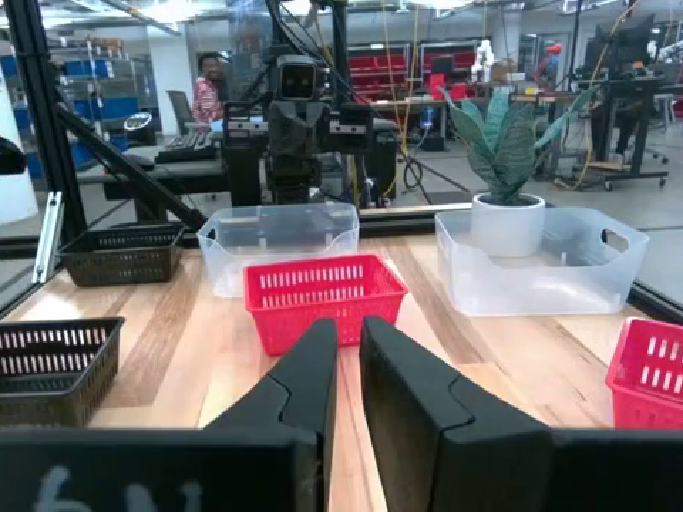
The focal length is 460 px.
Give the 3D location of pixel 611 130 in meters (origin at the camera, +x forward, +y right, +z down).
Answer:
(3.000, 1.666, -0.783)

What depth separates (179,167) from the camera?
130.1 centimetres

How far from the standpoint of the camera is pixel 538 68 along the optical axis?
3.06 metres

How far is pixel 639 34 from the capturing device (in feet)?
9.68

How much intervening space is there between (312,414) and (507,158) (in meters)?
0.60

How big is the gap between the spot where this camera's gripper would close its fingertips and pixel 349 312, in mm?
348

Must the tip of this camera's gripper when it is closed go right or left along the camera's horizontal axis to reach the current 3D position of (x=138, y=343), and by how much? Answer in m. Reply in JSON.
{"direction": "left", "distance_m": 0.213}

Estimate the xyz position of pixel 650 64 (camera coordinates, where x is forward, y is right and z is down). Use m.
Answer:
(2.978, 1.885, -1.172)

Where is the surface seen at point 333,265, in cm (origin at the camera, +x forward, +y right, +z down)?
(53.8, -1.0, 1.1)

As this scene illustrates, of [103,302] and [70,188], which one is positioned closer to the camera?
[103,302]

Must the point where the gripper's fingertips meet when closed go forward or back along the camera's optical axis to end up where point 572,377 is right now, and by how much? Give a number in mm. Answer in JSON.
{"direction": "forward", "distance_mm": 325}

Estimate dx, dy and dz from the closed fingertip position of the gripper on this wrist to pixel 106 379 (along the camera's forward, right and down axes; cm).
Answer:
(27.3, -20.7, 8.9)

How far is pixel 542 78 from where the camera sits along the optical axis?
3.06 m

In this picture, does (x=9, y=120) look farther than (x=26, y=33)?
Yes

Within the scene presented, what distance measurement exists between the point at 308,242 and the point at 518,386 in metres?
0.37

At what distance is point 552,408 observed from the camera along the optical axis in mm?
385

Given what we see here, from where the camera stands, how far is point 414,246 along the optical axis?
0.78 meters

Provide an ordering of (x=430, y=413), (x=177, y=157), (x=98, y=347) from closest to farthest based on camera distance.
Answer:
(x=430, y=413)
(x=98, y=347)
(x=177, y=157)

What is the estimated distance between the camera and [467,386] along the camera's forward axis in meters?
0.07

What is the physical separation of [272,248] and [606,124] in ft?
9.80

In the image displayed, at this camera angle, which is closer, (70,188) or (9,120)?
(70,188)

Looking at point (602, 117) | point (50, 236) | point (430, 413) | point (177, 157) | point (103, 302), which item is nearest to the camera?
point (430, 413)

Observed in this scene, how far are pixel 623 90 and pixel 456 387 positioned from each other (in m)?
3.51

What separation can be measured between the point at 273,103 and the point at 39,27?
386 millimetres

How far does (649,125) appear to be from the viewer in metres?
3.10

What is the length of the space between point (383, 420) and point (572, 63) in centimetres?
355.2

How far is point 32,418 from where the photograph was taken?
32.0 cm
